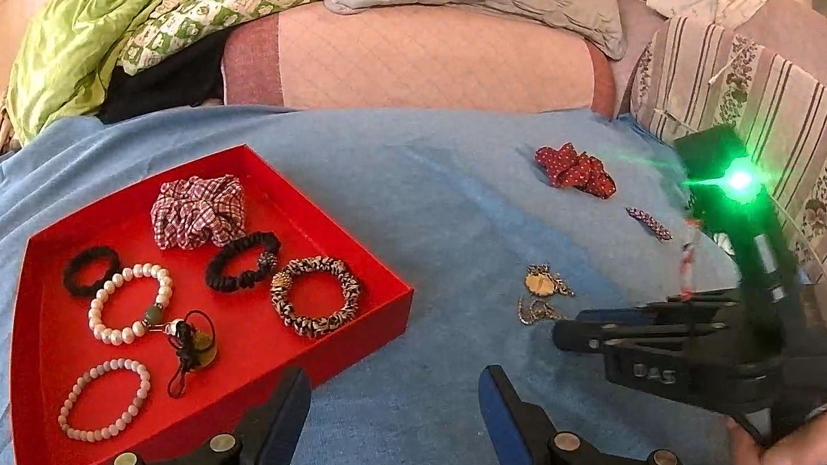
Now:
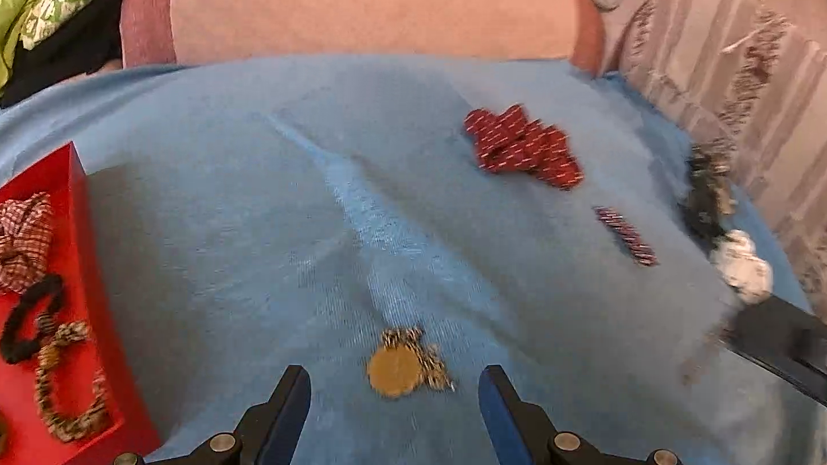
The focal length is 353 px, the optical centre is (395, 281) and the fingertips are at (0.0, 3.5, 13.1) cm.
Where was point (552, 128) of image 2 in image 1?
[593, 157]
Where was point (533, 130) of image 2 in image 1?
[583, 158]
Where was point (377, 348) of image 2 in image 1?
[527, 274]
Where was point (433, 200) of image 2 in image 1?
[531, 203]
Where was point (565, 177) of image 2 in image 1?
[605, 189]
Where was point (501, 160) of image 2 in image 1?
[565, 179]
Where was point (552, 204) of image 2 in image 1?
[600, 206]
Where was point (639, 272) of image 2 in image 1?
[662, 244]
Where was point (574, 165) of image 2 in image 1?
[611, 181]
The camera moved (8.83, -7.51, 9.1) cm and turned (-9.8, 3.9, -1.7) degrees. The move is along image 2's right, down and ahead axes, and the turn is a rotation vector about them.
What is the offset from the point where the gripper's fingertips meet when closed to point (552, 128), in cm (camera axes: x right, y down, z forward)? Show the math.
Same point in image 1: (593, 157)
Lens distortion: too large to triangulate
Estimated depth ≈ 25.2 cm
Right of the camera ≈ 13.0 cm
Down from the camera ≈ -12.7 cm
Offset = (right, down, depth) - fingertips = (13.0, -12.7, 25.2) - (0.0, 3.5, 13.1) = (13.0, -16.2, 12.1) cm
If I closed now, would that point be between the fingertips? no
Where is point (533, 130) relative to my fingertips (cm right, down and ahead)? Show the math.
Same point in image 1: (583, 158)
Lens distortion: too large to triangulate
Estimated depth ≈ 23.2 cm
Right of the camera ≈ 10.3 cm
Down from the camera ≈ -11.3 cm
Offset = (right, down, depth) - fingertips = (10.3, -11.3, 23.2) - (0.0, 3.5, 13.1) = (10.3, -14.8, 10.1) cm
If I closed now, would that point be between the fingertips? no
